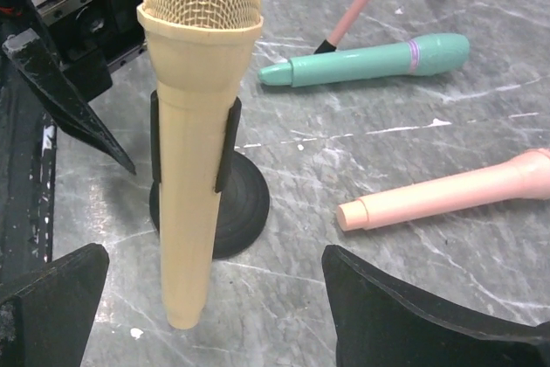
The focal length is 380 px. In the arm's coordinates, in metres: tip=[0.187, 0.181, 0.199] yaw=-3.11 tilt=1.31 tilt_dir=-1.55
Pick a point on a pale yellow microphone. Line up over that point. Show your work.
Pale yellow microphone: pixel (202, 34)
Spot straight below the gripper: (213, 325)
Offset right in the image ≈ -0.004 m
Offset up in the image ≈ 0.065 m
Image right, in the arm's axes = (cos(yaw), sin(yaw)) = (cos(-3.11), sin(-3.11)) = (-1.000, -0.032)
Image up, in the arm's axes = (-sin(yaw), cos(yaw)) = (0.032, -1.000)
Move = offset right × image right + offset up × image up = -0.004 × (-1.000, -0.032) + 0.065 × (0.032, -1.000) = (0.006, -0.065) m
New position = tip + move = (0.187, 0.181) + (0.006, -0.065) = (0.193, 0.116) m
Distance to move = √(0.006² + (-0.065)²) = 0.065 m
Lined up before the move (within 0.02 m)? 0.065 ≥ 0.02, so no
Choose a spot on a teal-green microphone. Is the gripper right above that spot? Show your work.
Teal-green microphone: pixel (433, 54)
Spot straight below the gripper: (213, 325)
Offset right in the image ≈ 0.237 m
Offset up in the image ≈ 0.283 m
Image right, in the arm's axes = (cos(yaw), sin(yaw)) = (cos(-3.11), sin(-3.11)) = (-1.000, -0.032)
Image up, in the arm's axes = (-sin(yaw), cos(yaw)) = (0.032, -1.000)
Move = offset right × image right + offset up × image up = 0.237 × (-1.000, -0.032) + 0.283 × (0.032, -1.000) = (-0.228, -0.291) m
New position = tip + move = (0.187, 0.181) + (-0.228, -0.291) = (-0.041, -0.110) m
Distance to move = √((-0.228)² + (-0.291)²) = 0.370 m
Lined up (within 0.02 m)? 0.370 ≥ 0.02, so no
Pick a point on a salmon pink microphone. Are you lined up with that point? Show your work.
Salmon pink microphone: pixel (544, 170)
Spot straight below the gripper: (213, 325)
Offset right in the image ≈ 0.305 m
Offset up in the image ≈ 0.133 m
Image right, in the arm's axes = (cos(yaw), sin(yaw)) = (cos(-3.11), sin(-3.11)) = (-1.000, -0.032)
Image up, in the arm's axes = (-sin(yaw), cos(yaw)) = (0.032, -1.000)
Move = offset right × image right + offset up × image up = 0.305 × (-1.000, -0.032) + 0.133 × (0.032, -1.000) = (-0.301, -0.143) m
New position = tip + move = (0.187, 0.181) + (-0.301, -0.143) = (-0.114, 0.038) m
Distance to move = √((-0.301)² + (-0.143)²) = 0.333 m
Lined up (within 0.02 m)? 0.333 ≥ 0.02, so no
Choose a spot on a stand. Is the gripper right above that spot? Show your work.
Stand: pixel (241, 181)
Spot straight below the gripper: (213, 325)
Offset right in the image ≈ 0.024 m
Offset up in the image ≈ 0.131 m
Image right, in the arm's axes = (cos(yaw), sin(yaw)) = (cos(-3.11), sin(-3.11)) = (-1.000, -0.032)
Image up, in the arm's axes = (-sin(yaw), cos(yaw)) = (0.032, -1.000)
Move = offset right × image right + offset up × image up = 0.024 × (-1.000, -0.032) + 0.131 × (0.032, -1.000) = (-0.020, -0.132) m
New position = tip + move = (0.187, 0.181) + (-0.020, -0.132) = (0.167, 0.049) m
Distance to move = √((-0.020)² + (-0.132)²) = 0.134 m
Lined up (within 0.02 m)? 0.134 ≥ 0.02, so no
